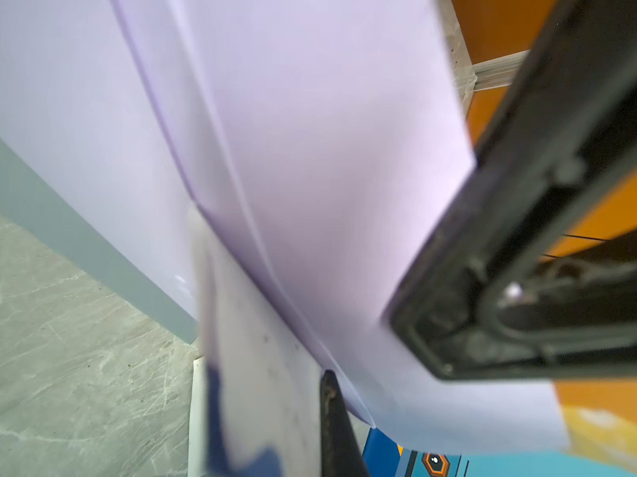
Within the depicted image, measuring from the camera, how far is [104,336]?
0.210 metres

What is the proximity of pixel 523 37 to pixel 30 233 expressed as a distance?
0.802 meters

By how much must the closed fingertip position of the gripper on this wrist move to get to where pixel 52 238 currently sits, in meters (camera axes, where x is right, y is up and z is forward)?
(-0.180, 0.049, 0.085)

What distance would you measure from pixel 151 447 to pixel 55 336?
0.430 feet

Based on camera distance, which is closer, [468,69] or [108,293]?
[108,293]

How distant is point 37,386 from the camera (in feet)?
0.622

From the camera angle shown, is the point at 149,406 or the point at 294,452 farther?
the point at 149,406

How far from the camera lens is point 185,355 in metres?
0.255

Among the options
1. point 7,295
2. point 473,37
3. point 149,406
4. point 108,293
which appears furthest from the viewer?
point 473,37

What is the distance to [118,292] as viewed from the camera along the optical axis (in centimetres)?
21.1

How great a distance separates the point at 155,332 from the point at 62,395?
66mm

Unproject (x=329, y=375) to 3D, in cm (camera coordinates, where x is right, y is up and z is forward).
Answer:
(0.4, -4.2, 8.9)

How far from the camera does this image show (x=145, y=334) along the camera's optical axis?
0.754 feet

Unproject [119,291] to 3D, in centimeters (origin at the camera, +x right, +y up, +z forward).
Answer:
(-15.6, -3.8, 21.2)

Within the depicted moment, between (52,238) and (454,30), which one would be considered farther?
(454,30)

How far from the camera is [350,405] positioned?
96mm

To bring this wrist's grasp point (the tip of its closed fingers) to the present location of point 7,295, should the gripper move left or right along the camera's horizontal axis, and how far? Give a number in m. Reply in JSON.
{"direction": "left", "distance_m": 0.199}

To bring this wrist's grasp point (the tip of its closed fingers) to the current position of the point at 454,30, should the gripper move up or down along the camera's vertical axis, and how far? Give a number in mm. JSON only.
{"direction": "up", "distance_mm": 422}

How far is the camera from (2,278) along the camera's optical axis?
17.0cm

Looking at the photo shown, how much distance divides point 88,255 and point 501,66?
0.799 m

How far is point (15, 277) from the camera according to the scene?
173 millimetres

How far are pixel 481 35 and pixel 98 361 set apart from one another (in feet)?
2.580

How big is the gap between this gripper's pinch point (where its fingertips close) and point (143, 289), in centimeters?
19.3

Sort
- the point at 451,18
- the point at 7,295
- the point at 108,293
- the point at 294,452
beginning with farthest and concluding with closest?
the point at 451,18, the point at 108,293, the point at 7,295, the point at 294,452

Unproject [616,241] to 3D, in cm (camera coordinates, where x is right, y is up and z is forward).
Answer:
(4.5, 0.0, 4.0)

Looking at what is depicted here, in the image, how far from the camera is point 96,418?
0.709 feet

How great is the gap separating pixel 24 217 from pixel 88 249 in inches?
1.45
